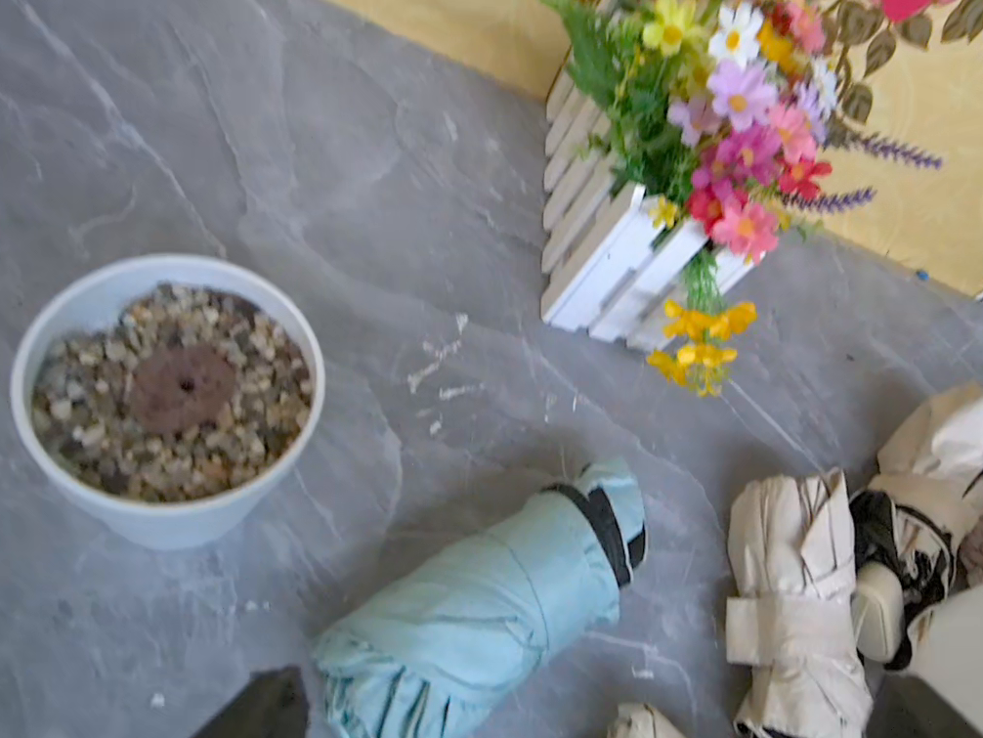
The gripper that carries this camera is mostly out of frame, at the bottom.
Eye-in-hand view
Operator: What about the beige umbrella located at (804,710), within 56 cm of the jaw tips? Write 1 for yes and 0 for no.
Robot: 1
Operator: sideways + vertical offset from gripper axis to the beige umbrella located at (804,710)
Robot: right: 10.9 cm; down: 20.4 cm
